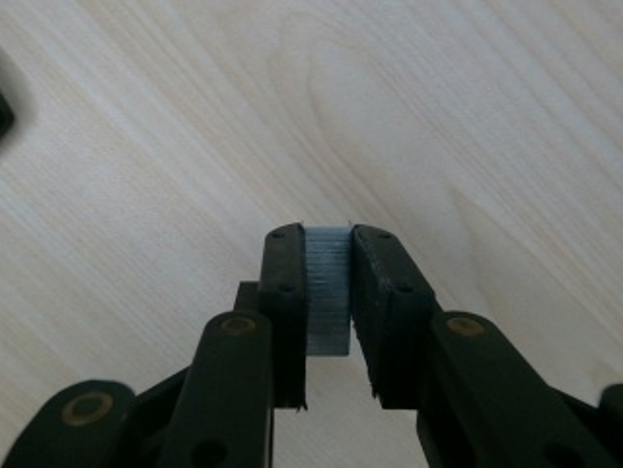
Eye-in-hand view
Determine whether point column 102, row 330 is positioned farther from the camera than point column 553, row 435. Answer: yes
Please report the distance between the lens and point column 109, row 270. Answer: 0.154 meters
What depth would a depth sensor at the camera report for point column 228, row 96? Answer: 0.146 meters
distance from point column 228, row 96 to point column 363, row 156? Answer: 0.052 meters
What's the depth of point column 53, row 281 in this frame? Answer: 0.155 meters
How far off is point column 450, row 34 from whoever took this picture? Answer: 0.145 meters
